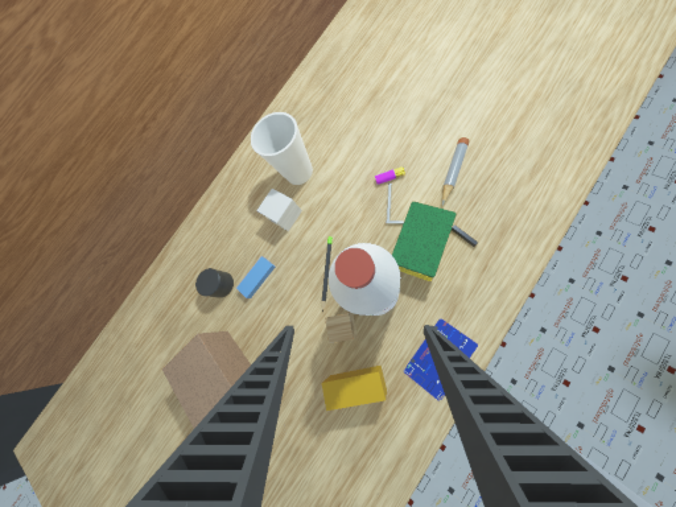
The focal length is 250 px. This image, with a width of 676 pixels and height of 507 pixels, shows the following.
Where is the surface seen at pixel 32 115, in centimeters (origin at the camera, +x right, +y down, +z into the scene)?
(-43.0, -19.4, 35.0)

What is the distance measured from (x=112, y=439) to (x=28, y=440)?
0.18 m

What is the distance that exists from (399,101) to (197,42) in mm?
390

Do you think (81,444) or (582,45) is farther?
(81,444)

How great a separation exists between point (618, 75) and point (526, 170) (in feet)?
0.63

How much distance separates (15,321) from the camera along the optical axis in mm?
454

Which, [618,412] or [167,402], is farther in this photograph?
[618,412]

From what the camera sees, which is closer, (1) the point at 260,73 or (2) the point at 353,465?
(2) the point at 353,465

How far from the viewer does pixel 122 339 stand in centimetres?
43.3

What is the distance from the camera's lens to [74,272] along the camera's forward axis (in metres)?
0.49

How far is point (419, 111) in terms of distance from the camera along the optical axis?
0.41m

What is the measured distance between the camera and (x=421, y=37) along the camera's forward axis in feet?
1.47

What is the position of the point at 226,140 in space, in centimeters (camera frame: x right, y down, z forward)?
(-27.4, -27.7, 61.0)

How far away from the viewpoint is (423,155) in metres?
0.39

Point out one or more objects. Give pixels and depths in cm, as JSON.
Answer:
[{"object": "sponge", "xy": [423, 239], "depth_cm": 32.0}, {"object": "pencil", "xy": [325, 275], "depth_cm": 37.2}, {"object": "card", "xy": [424, 365], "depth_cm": 32.0}, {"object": "bottle", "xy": [359, 273], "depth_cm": 18.3}, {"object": "hex key", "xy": [388, 209], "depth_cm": 37.7}, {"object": "block", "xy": [341, 328], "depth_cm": 32.2}]

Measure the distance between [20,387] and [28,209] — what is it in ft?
1.35

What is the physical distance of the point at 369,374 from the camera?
29.3cm

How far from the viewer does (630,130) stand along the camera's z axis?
99.8cm
